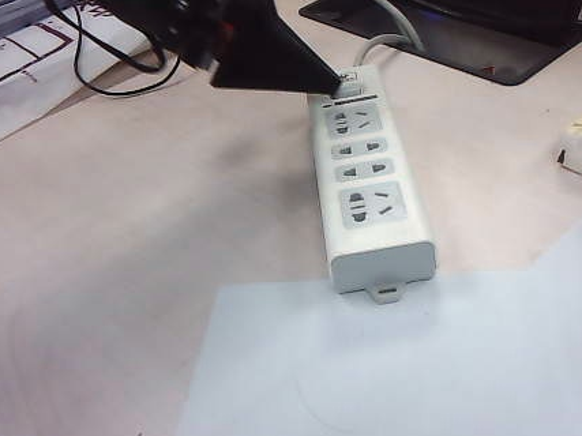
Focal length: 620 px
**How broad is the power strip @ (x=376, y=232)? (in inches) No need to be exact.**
2 inches

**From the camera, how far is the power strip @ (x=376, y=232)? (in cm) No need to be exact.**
32 centimetres

